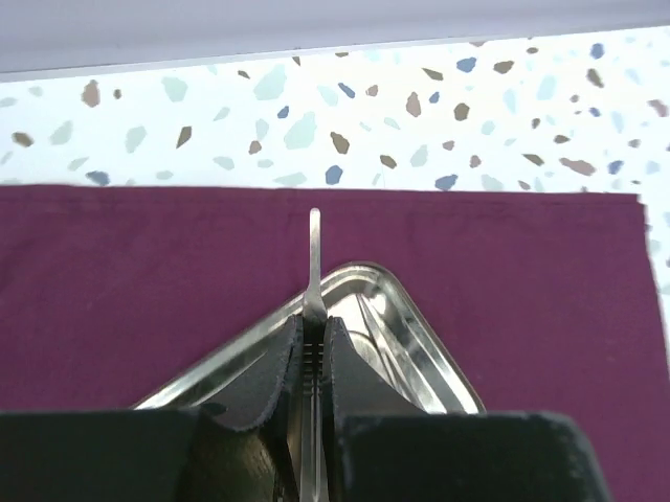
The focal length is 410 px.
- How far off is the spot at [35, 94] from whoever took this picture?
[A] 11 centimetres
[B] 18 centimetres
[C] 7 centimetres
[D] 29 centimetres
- D
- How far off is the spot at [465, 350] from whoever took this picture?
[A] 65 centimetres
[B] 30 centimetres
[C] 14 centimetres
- B
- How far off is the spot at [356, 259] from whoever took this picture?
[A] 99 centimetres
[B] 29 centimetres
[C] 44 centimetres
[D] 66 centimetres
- B
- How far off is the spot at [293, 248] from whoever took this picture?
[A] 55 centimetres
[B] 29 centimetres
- B
